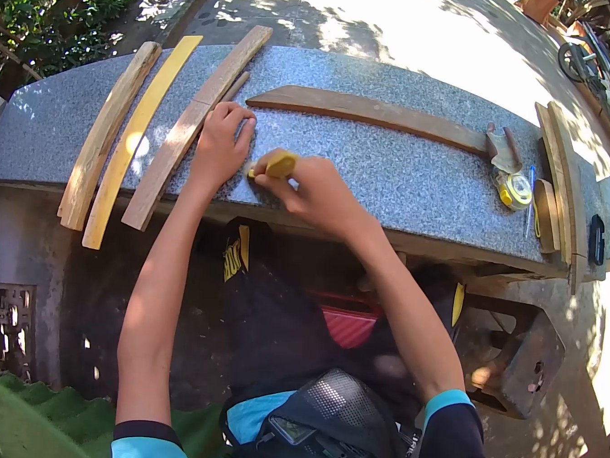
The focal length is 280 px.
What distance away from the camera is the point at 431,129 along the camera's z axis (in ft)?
1.24

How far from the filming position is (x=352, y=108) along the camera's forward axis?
1.235 ft

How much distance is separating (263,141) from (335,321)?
33.1 cm

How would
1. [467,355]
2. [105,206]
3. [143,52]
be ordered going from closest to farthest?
1. [105,206]
2. [143,52]
3. [467,355]

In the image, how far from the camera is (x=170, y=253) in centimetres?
25.5

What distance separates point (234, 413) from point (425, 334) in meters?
0.32

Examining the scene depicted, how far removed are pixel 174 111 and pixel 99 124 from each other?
0.468 feet

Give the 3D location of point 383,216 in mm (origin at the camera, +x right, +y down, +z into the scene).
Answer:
(104, -17, 358)

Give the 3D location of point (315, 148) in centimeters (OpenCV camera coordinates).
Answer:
(1.6, -11.2, 37.5)

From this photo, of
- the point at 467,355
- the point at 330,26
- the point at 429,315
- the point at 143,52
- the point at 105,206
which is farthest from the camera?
the point at 330,26

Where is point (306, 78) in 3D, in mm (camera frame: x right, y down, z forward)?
(5, -245, 406)

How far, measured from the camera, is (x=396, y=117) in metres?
0.38

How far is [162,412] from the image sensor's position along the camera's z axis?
0.17 m

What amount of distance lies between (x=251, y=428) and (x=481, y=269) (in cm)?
98.2

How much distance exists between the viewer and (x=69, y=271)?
926 millimetres

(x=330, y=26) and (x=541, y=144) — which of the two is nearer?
(x=541, y=144)

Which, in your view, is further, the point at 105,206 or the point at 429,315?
the point at 105,206

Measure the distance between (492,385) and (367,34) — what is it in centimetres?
214.3

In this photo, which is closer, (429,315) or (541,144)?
(429,315)

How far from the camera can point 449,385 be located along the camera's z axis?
0.23 meters

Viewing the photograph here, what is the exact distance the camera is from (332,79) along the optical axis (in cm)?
40.8

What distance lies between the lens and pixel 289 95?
377 millimetres

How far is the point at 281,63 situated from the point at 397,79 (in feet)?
0.65
